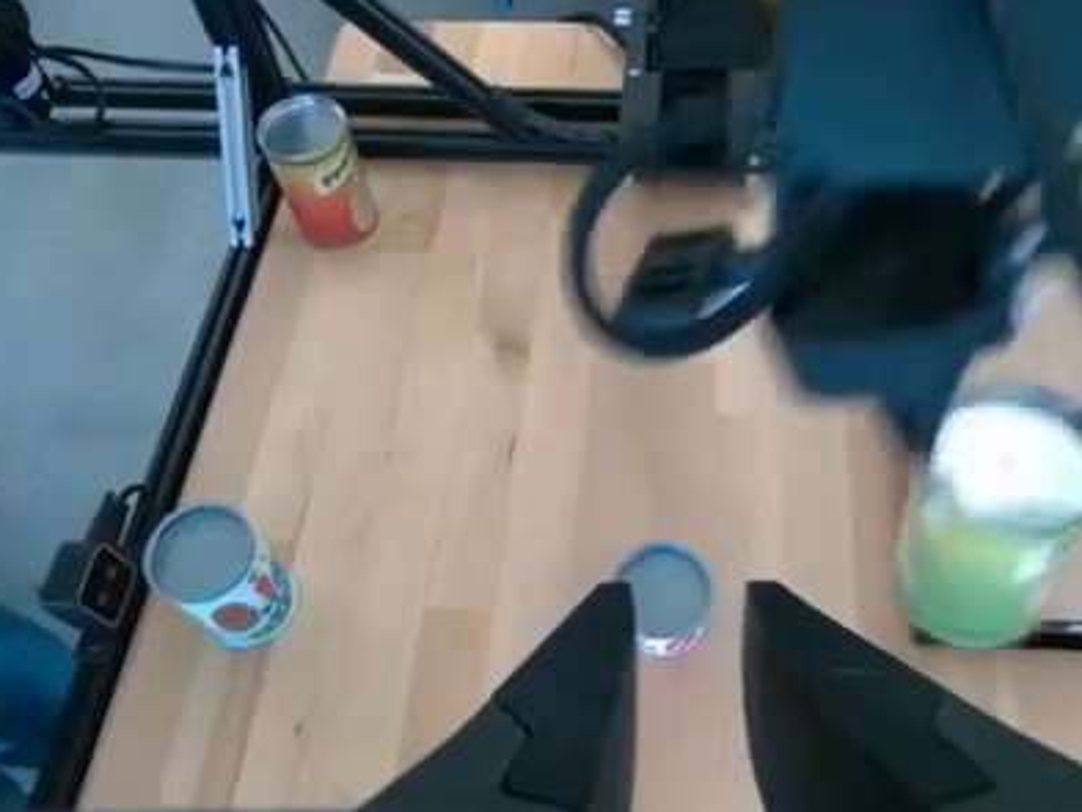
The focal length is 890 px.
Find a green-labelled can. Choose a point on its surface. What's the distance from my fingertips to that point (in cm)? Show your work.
Where the fingertips would meet: pixel (684, 629), depth ~ 10.9 cm
Green-labelled can: pixel (1014, 474), depth ~ 33.6 cm
Forward = object depth - fingertip depth = 33.6 - 10.9 = 22.7 cm
Right of the fingertips ~ 14.7 cm
Down from the fingertips ~ -2.0 cm
Straight-line distance = sqrt(forward**2 + right**2 + down**2) = sqrt(22.7**2 + 14.7**2 + (-2.0)**2) = 27.1 cm
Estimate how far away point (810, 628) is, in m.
0.09
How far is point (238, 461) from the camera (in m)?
0.65
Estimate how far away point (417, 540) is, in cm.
61.4
